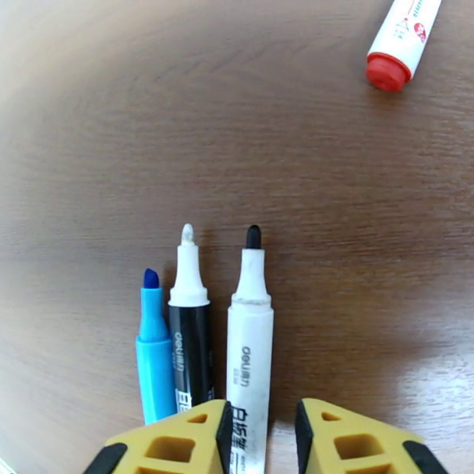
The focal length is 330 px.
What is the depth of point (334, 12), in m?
0.10
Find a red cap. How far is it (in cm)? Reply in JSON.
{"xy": [387, 75], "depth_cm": 8.6}
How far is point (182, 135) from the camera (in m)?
0.12
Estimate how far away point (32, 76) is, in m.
0.15
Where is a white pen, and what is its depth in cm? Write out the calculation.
Location: (251, 313)
Endpoints: (228, 349), (271, 350)
Apparent size = sqrt((271 - 228)**2 + (350 - 349)**2) = 43 px
Actual size ~ 1.4 cm
Distance from the camera = focal length * actual size / apparent size = 330 * 1.4 / 43 = 10.7 cm
